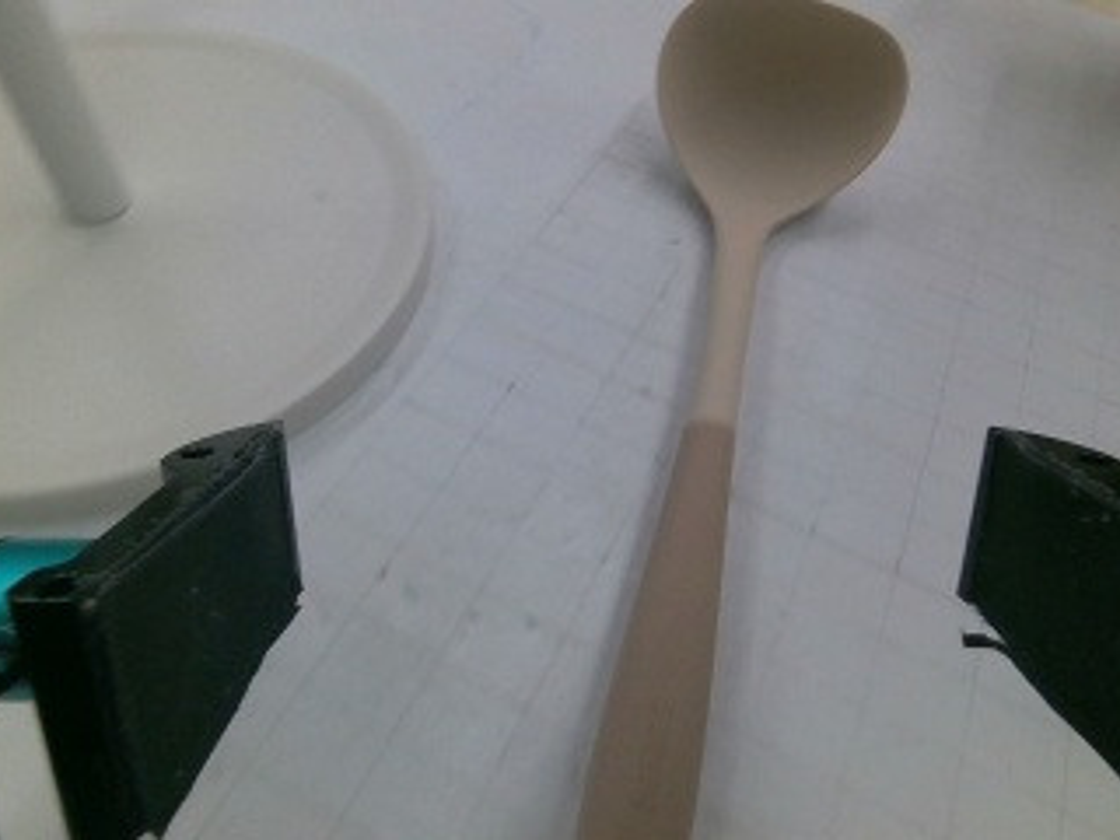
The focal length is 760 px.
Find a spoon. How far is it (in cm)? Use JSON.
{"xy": [782, 78], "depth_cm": 27.0}
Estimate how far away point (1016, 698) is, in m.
0.19
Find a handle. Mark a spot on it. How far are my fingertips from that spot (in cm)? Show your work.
Where the fingertips would meet: at (618, 470), depth ≈ 11.4 cm
Handle: at (649, 747), depth ≈ 15.8 cm
Ahead = object depth − fingertip depth = 15.8 − 11.4 = 4.4 cm
Right of the fingertips ≈ 1.0 cm
Down from the fingertips ≈ 6.1 cm
Distance = √(ahead² + right² + down²) = √(4.4² + 1.0² + 6.1²) = 7.6 cm
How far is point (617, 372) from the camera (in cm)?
23.7
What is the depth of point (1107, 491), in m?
0.08
